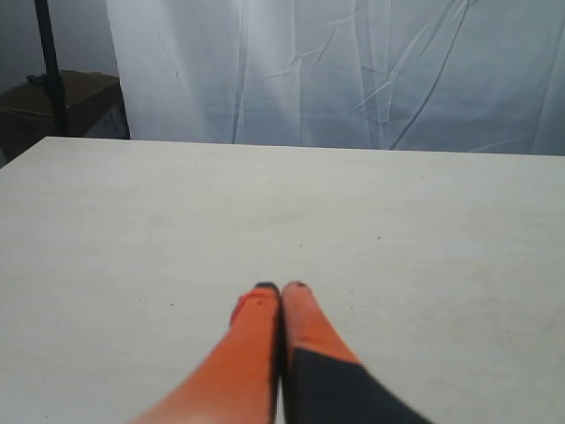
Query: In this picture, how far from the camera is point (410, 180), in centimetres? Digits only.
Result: 60.6
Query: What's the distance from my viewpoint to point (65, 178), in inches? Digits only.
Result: 23.8
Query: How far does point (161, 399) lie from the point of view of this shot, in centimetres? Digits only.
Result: 32.9
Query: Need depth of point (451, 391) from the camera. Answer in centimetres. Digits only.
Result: 33.6
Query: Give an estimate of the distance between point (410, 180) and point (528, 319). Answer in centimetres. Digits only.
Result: 25.2
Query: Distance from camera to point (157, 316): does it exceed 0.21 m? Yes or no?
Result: yes
